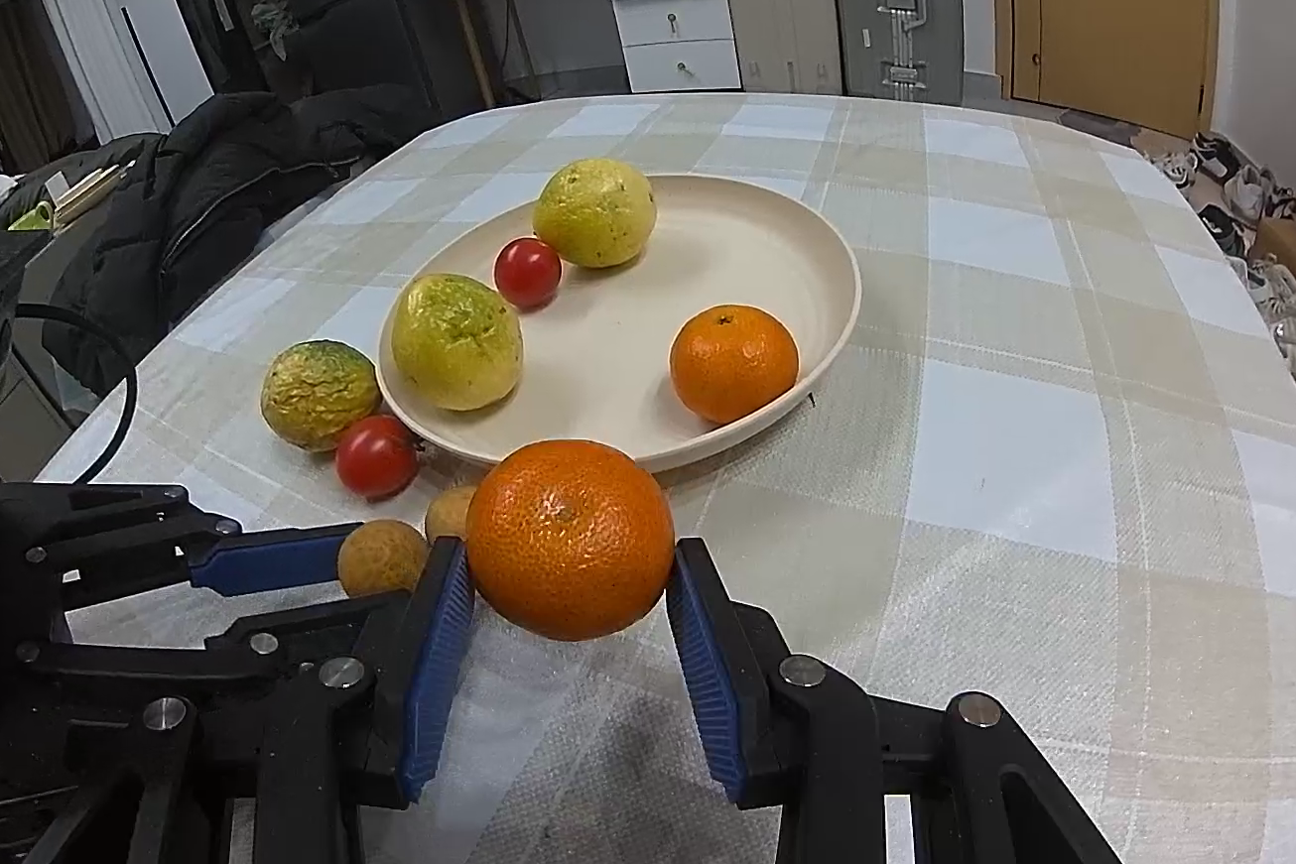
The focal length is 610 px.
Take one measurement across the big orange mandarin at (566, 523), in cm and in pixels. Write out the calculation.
Physical size ≈ 4.2 cm
Endpoints: (547, 440), (593, 639)
Apparent size = √((593 - 547)² + (639 - 440)²) = 204 px
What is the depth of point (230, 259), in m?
0.709
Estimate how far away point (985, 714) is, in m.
0.063
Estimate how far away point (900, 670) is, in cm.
14.0
